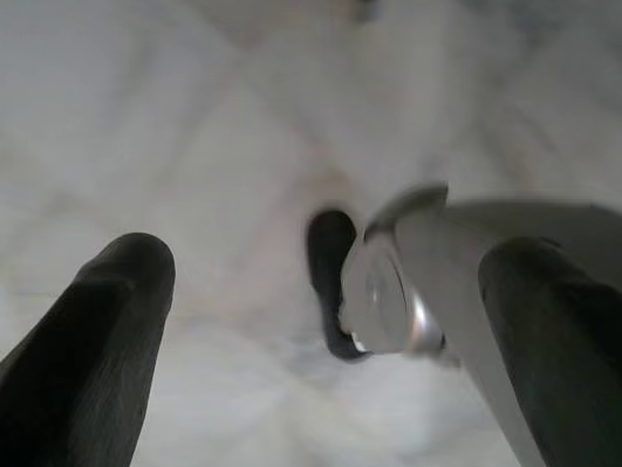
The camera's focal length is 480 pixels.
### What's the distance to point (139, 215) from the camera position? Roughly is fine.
60 cm

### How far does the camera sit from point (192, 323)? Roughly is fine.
62 cm

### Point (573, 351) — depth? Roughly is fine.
7 cm

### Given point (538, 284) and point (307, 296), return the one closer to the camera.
point (538, 284)

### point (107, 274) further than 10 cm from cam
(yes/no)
no

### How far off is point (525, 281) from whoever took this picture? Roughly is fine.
9 cm

